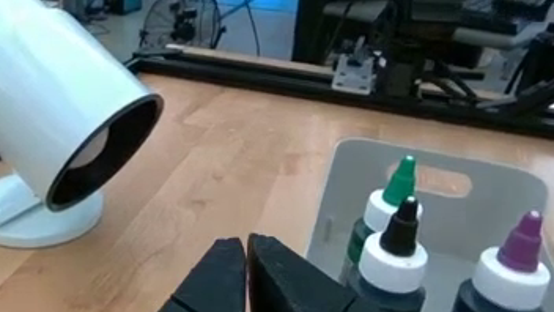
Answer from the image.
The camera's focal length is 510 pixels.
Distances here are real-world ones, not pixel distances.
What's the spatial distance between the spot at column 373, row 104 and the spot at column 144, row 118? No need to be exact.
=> approximately 16 in
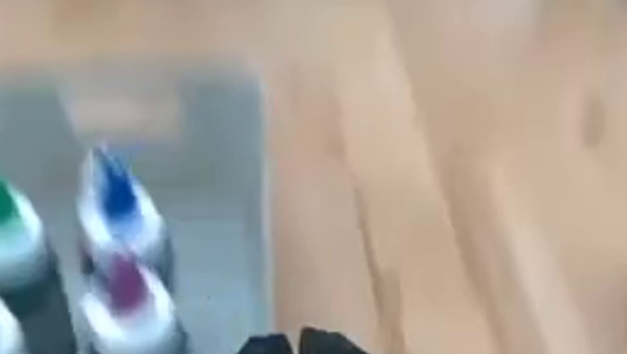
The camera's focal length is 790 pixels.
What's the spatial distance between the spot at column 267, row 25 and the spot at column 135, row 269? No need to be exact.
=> approximately 14 in
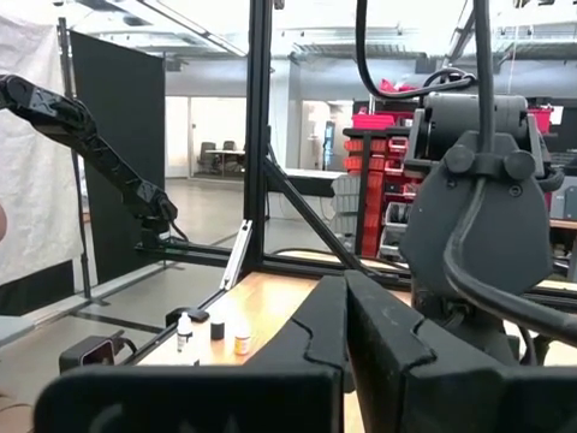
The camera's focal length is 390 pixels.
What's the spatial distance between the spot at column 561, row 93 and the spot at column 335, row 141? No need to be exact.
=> approximately 97 in
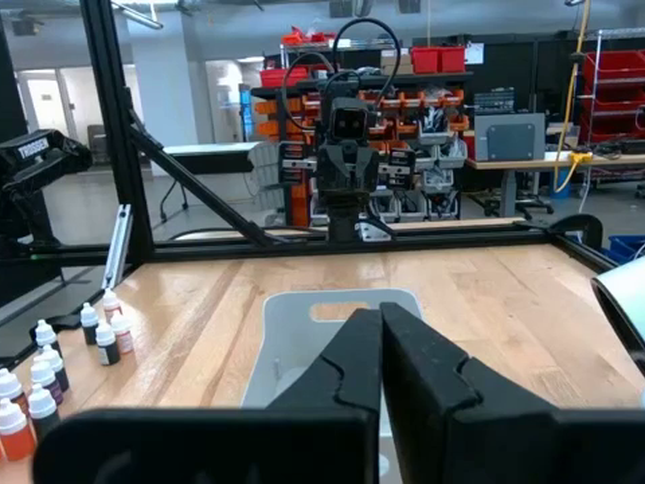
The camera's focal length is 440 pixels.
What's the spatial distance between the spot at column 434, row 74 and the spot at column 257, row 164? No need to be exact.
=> approximately 47 in
